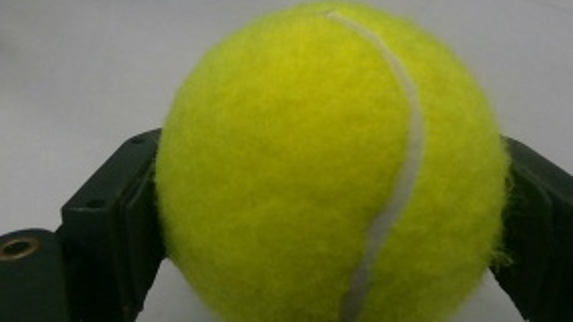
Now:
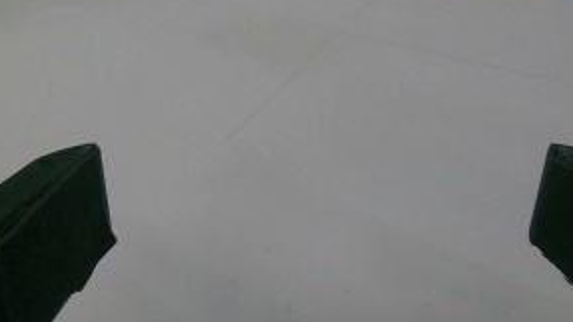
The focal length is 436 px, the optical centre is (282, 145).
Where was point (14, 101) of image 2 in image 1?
[81, 36]
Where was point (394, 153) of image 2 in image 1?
[538, 133]
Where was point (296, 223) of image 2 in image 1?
hidden
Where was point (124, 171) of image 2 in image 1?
hidden
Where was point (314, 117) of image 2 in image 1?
hidden
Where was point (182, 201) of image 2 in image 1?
hidden
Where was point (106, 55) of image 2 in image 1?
out of view
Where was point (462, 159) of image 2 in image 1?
out of view
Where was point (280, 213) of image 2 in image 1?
hidden
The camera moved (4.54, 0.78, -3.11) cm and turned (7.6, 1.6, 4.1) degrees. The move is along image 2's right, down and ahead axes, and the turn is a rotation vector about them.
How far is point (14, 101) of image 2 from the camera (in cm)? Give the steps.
In image 1: (81, 36)
Lens distortion: small
With the camera's turn undone = (81, 36) rotated by (-7.6, -1.6, -4.1) degrees = (65, 110)
Parallax in x = 65 − 14 = 51 px
Pixels from centre = 65 − 282 = -217 px
Depth = (focal length × move right − pixels from centre × move ahead) ÷ parallax = (436 × 4.54 − (-217) × (-3.11)) ÷ 51 = (1979.44 − 674.87) ÷ 51 = 1304.57 ÷ 51 = 25.6 cm
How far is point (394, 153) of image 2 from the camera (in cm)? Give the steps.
In image 1: (538, 133)
Lens distortion: small
With the camera's turn undone = (538, 133) rotated by (-7.6, -1.6, -4.1) degrees = (523, 173)
Parallax in x = 523 − 394 = 129 px
Pixels from centre = 523 − 282 = 241 px
Depth = (focal length × move right − pixels from centre × move ahead) ÷ parallax = (436 × 4.54 − 241 × (-3.11)) ÷ 129 = (1979.44 − (-749.51)) ÷ 129 = 2728.95 ÷ 129 = 21.2 cm
